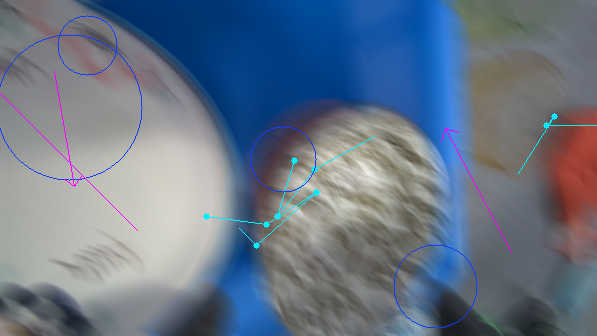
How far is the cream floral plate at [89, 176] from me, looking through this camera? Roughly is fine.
14 centimeters.
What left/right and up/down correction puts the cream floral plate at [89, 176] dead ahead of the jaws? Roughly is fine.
Left: 14 centimeters / up: 2 centimeters.
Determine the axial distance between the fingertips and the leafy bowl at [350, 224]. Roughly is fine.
8 centimeters.
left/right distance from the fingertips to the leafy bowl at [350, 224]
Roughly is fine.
Right: 2 centimeters.
